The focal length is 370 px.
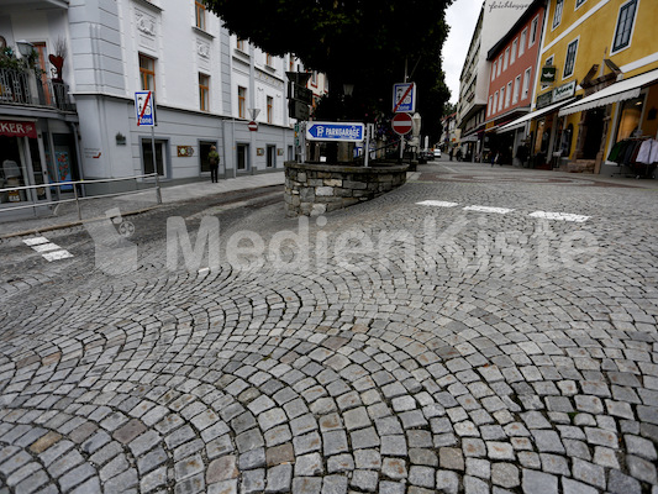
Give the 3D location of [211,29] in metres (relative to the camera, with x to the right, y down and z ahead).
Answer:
(-5.76, -10.74, 18.46)

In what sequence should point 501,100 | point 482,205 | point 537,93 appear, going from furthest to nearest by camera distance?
point 501,100 → point 537,93 → point 482,205

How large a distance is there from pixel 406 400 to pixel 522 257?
3024 mm

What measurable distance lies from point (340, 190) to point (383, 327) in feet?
17.9

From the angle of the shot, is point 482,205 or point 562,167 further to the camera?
point 562,167

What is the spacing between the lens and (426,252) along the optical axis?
16.3ft

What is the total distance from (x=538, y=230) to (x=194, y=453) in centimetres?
531

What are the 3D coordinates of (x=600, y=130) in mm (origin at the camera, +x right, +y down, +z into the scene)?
(12842, -5510, 17145)

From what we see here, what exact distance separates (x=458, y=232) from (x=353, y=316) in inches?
115

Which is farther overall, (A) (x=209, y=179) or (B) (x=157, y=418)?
(A) (x=209, y=179)

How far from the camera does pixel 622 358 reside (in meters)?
2.42

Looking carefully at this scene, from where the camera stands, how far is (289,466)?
1.94m

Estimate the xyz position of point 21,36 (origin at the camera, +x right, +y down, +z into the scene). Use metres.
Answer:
(-10.85, -7.44, 13.44)

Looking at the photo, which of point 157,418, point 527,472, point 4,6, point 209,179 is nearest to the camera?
point 527,472

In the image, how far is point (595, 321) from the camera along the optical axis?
2886 millimetres

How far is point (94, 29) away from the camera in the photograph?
1289 centimetres

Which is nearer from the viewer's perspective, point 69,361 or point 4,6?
point 69,361

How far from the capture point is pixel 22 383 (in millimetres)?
2944

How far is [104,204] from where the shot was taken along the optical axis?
471 inches

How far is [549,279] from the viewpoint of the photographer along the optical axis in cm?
378

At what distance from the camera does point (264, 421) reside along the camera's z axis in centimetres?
225

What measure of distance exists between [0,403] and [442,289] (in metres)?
3.76

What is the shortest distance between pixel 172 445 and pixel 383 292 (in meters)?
2.40
